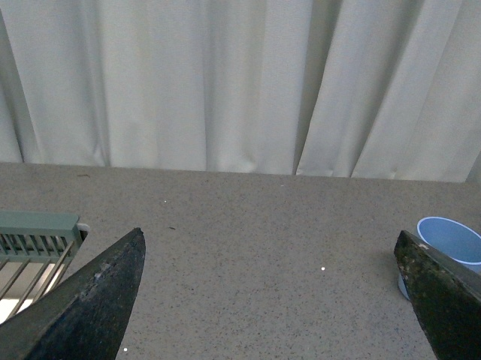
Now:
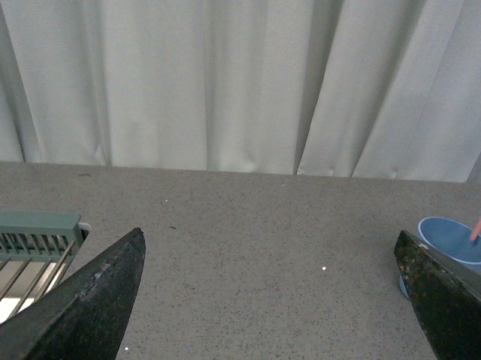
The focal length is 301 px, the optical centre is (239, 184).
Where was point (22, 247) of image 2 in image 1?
[20, 248]
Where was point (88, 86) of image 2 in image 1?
[87, 87]
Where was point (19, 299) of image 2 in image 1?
[18, 300]
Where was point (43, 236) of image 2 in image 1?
[42, 237]
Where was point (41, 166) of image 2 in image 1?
[40, 167]
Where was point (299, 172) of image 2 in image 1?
[298, 173]
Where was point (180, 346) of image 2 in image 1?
[179, 347]
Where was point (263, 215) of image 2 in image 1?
[262, 216]
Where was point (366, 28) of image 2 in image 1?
[365, 28]
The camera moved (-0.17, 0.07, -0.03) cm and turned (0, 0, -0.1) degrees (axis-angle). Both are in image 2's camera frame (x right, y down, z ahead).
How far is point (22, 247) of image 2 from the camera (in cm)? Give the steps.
Match in image 1: (20, 248)
Lens distortion: small
With the camera's turn undone = (20, 248) rotated by (0, 0, 0.1) degrees = (20, 248)
Parallax in x = 20 - 22 = -2 px, too small to triangulate
Depth ≈ 48.8 cm
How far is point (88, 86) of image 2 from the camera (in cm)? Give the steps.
Match in image 1: (87, 87)
Lens distortion: small
With the camera's turn undone = (87, 87) rotated by (0, 0, 0.1) degrees = (87, 87)
Parallax in x = 87 - 88 = -1 px, too small to triangulate
Depth ≈ 56.1 cm
